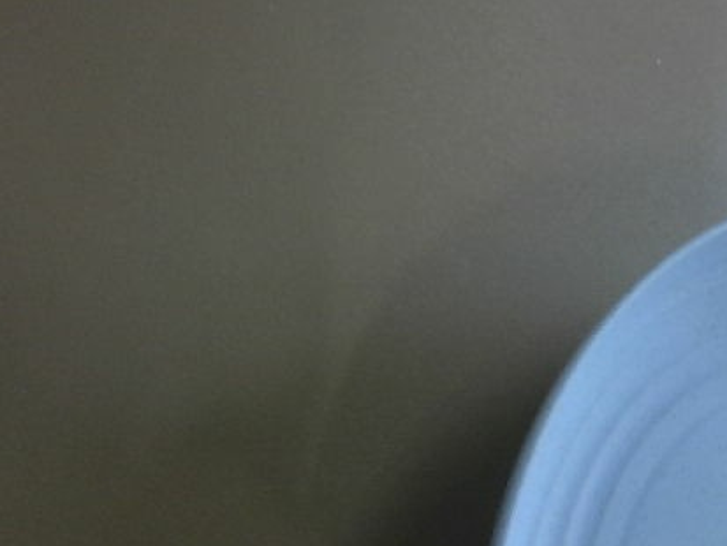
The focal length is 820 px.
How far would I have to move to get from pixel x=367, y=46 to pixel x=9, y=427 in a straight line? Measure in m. I'd say 0.136 m.
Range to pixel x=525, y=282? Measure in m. About 0.231 m.
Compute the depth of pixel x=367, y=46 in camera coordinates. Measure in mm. Somewhere near 236 mm.
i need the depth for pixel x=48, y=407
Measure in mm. The camera is 194 mm from pixel x=48, y=407.
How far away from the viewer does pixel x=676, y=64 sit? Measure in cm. Roughly 26.3 cm.
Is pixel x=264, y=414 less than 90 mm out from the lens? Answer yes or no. no
